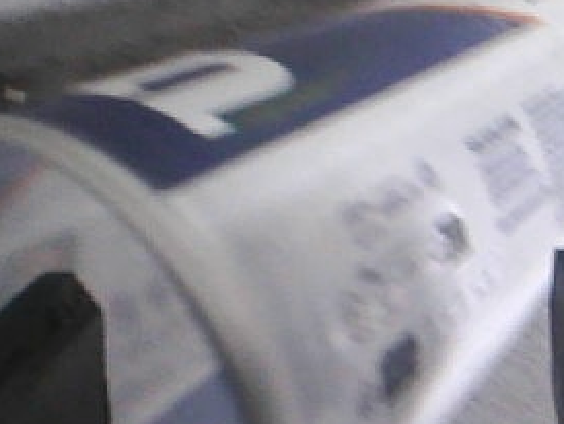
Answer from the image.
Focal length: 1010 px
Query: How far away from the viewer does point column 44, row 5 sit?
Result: 166 mm
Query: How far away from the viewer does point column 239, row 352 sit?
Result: 101 mm
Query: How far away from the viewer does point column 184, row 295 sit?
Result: 100 mm
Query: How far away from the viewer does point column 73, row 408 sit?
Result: 103 mm
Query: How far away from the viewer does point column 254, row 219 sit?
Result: 108 mm
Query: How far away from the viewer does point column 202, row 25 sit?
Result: 200 mm
